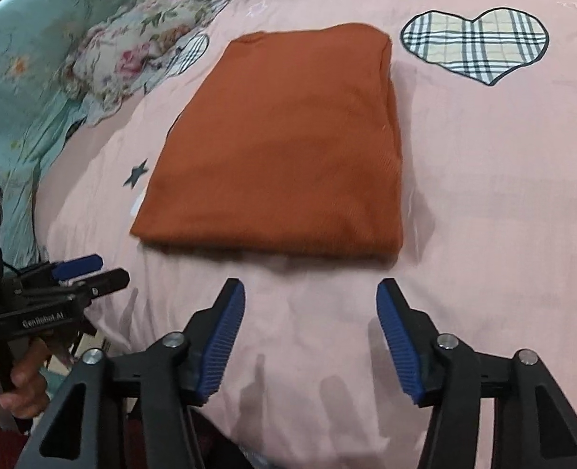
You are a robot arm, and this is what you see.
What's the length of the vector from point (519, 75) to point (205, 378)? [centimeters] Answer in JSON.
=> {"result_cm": 34.0}
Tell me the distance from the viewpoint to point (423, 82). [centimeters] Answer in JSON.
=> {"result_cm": 24.2}
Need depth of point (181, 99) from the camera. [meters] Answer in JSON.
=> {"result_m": 0.417}
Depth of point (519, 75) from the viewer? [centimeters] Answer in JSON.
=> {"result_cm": 18.8}
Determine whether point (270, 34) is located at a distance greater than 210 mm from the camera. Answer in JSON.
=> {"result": true}
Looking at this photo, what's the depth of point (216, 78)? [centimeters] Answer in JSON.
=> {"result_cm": 31.9}
